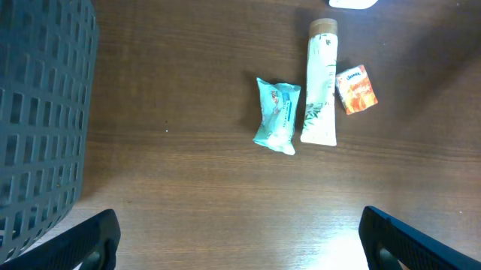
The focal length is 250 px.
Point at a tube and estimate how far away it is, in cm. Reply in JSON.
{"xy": [319, 119], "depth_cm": 40.0}
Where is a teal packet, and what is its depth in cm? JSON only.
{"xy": [279, 94], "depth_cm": 39.9}
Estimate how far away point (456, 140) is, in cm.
49.0
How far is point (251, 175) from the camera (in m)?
0.431
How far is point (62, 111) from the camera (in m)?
0.300
